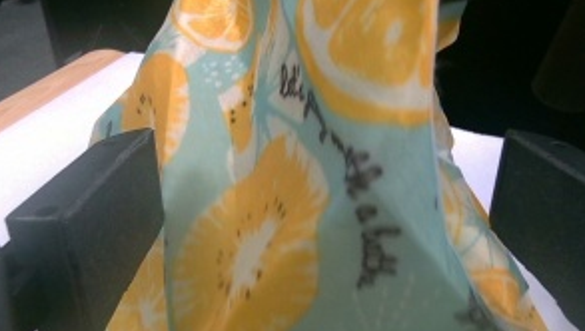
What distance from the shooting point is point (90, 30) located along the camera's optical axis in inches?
56.45

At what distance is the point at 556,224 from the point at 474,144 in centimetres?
37.2

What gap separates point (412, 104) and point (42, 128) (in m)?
0.43

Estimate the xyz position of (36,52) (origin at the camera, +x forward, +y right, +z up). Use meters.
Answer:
(1.867, -1.096, 0.485)

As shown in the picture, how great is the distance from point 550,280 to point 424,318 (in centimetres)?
3.3

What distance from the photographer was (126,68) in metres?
0.51

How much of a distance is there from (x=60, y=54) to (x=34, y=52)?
607mm

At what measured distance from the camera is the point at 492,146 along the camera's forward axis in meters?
0.42

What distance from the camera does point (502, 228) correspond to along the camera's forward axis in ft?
0.31

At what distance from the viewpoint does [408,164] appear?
0.06 m

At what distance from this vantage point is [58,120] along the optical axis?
0.42 m

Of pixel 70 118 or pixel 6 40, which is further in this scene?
pixel 6 40

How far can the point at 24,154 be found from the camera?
0.38 m

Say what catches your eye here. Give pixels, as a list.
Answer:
- cloth (296, 174)

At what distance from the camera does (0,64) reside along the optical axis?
69.74 inches

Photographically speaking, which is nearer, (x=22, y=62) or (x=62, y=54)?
(x=62, y=54)

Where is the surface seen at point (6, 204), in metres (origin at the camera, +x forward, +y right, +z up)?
(0.338, -0.221, -0.030)

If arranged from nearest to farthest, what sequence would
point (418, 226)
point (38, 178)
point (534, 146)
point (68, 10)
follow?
point (418, 226) → point (534, 146) → point (38, 178) → point (68, 10)
